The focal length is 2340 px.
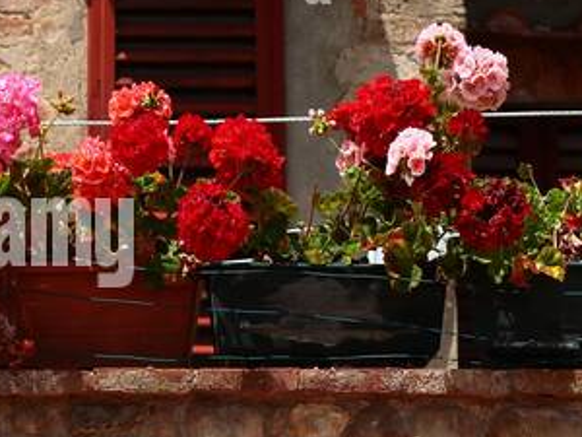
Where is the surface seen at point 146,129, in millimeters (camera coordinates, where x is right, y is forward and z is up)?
(-392, 6350, 242)

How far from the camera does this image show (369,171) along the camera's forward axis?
6.50 meters

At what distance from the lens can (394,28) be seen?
878 cm

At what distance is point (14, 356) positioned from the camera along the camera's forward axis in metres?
6.32

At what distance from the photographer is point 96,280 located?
6386 mm

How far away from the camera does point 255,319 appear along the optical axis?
6375 millimetres

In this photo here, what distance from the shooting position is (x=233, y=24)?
8761mm

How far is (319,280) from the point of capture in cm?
641

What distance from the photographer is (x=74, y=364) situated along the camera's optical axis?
21.1ft

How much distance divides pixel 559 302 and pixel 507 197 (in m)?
0.33

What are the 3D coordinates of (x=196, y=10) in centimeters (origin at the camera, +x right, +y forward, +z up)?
(-35, 880, 78)

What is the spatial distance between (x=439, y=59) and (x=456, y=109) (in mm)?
160

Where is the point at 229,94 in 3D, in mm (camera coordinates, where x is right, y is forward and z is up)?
(-229, 8731, 460)

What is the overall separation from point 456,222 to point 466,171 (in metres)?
0.15

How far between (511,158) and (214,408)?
4434 millimetres

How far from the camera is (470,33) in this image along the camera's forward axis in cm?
1007
